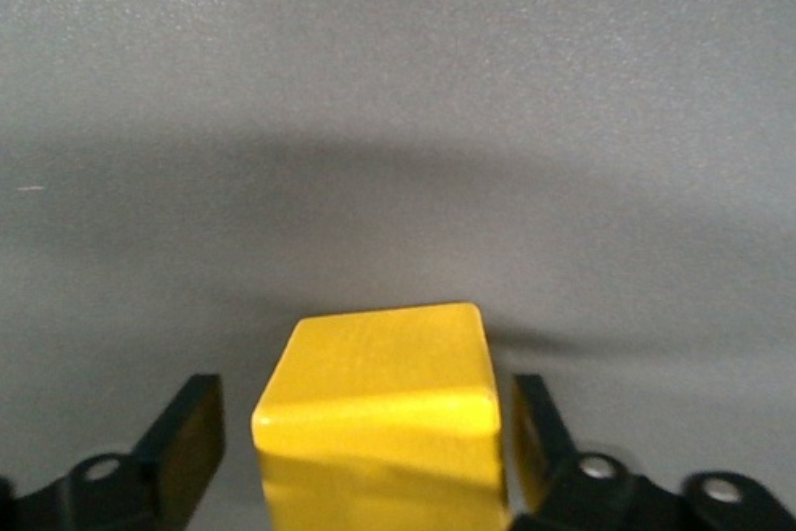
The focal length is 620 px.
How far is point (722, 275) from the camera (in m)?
0.166
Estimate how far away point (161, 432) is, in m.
0.126
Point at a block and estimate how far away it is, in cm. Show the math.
Pixel: (377, 417)
Edge pixels: (259, 453), (500, 433)
Apparent size = √((500 − 259)² + (453 − 433)²) = 242 px
Actual size ≈ 4.7 cm
Distance from the camera = focal length × actual size / apparent size = 620 × 4.7 / 242 = 12.0 cm
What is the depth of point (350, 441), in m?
0.119
